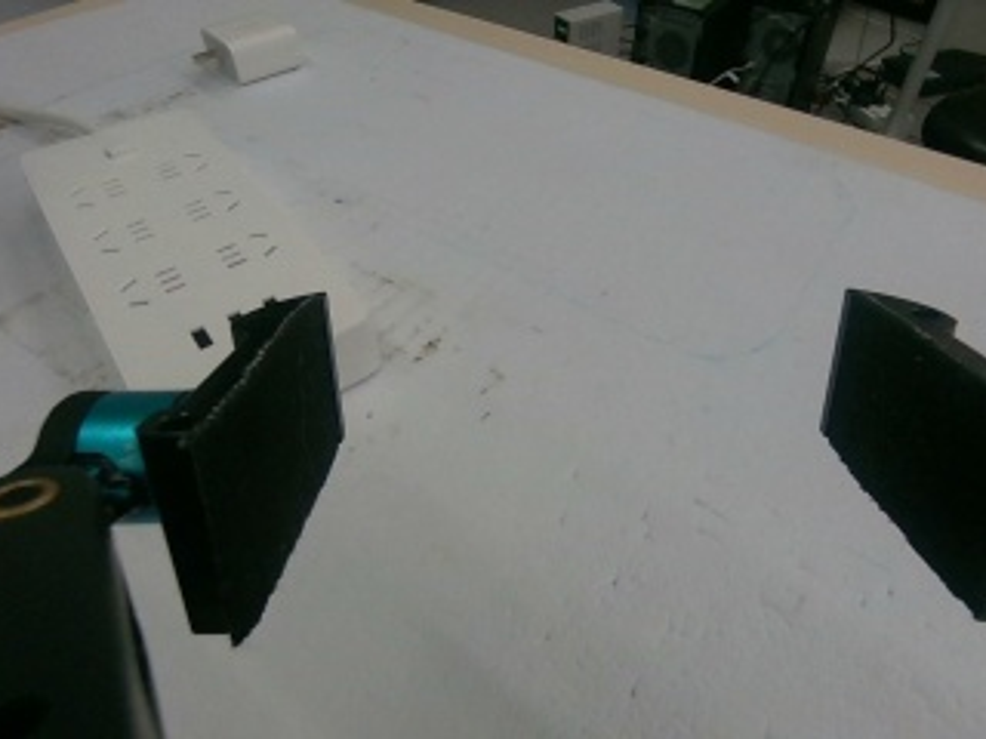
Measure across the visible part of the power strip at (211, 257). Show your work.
Actual size ≈ 8.7 cm
Edge pixels: (92, 315), (292, 219)
Apparent size = √((292 − 92)² + (315 − 219)²) = 222 px
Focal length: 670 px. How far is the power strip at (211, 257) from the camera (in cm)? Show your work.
Distance = focal length × actual size ÷ apparent size = 670 × 8.7 ÷ 222 = 26.3 cm
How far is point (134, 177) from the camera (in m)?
0.318
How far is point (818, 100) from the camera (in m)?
1.786
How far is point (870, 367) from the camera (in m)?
0.097
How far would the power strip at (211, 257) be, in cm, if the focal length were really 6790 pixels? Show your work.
Distance = focal length × actual size ÷ apparent size = 6790 × 8.7 ÷ 222 = 266.1 cm
